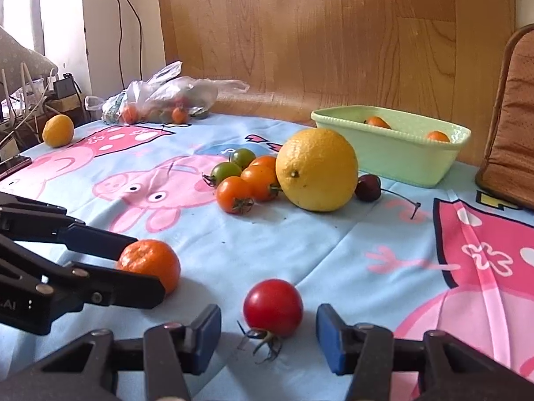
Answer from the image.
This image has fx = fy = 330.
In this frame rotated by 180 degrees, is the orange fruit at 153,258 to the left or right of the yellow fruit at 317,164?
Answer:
Right.
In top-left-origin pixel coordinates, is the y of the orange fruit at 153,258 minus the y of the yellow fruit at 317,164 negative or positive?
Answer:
Positive.
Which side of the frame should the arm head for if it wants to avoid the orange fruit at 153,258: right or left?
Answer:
Right.
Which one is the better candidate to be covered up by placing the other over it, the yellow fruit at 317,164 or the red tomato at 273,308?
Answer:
The red tomato.
